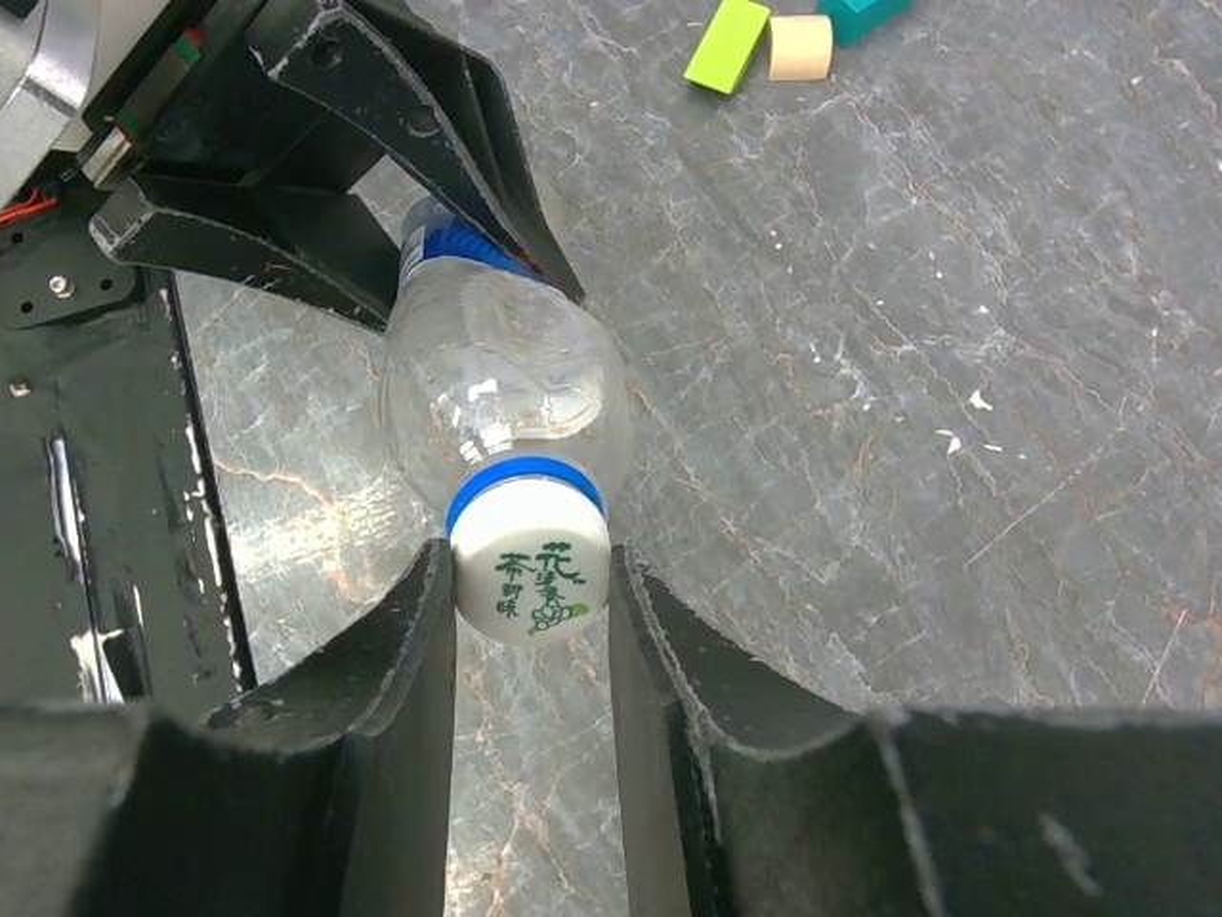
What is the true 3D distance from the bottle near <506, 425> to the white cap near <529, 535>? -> 4.0 centimeters
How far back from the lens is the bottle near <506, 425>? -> 17.6 centimeters
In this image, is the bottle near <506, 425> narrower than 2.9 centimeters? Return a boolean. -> false
